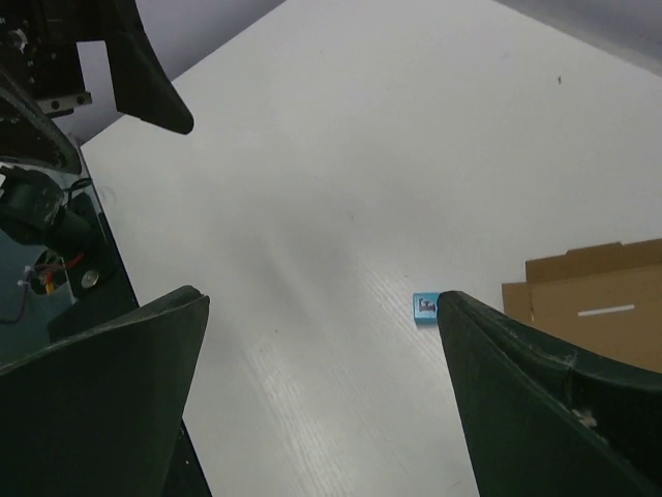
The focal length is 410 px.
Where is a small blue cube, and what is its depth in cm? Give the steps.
Location: (424, 300)
Edges: (426, 293), (426, 325)
Apparent size = 325 - 293 = 32 px
Actual size ~ 3.3 cm
Depth = focal length * actual size / apparent size = 410 * 3.3 / 32 = 42.3 cm
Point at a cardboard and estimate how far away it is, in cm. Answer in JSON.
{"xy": [594, 297], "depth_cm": 39.4}
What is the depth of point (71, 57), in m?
0.29
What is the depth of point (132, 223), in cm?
63.4
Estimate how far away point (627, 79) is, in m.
0.49
